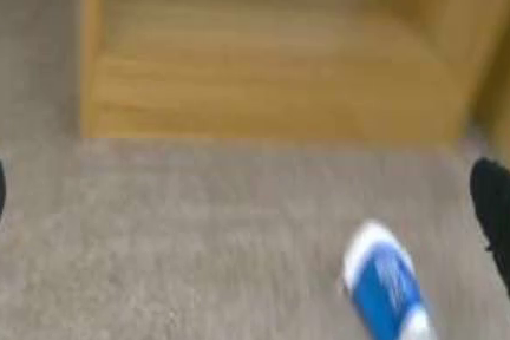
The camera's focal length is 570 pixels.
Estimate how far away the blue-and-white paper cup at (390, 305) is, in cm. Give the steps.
Real size: about 6.9 cm
Opposite edges: (359, 317), (421, 294)
Apparent size = sqrt((421 - 359)^2 + (317 - 294)^2) = 66 px
Distance from the camera = focal length * real size / apparent size = 570 * 6.9 / 66 = 59.6 cm
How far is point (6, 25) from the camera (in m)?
0.912
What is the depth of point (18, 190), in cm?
67.5
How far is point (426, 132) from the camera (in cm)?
85.0
